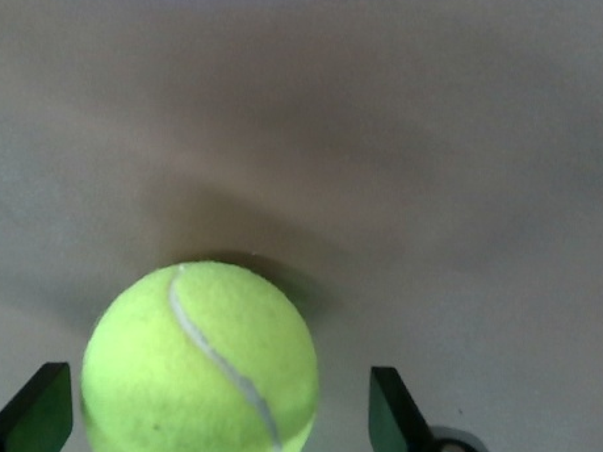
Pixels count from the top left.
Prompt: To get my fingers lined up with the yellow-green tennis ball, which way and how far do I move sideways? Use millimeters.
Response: Left 4 millimeters

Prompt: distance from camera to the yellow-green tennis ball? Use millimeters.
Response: Approximately 124 millimeters

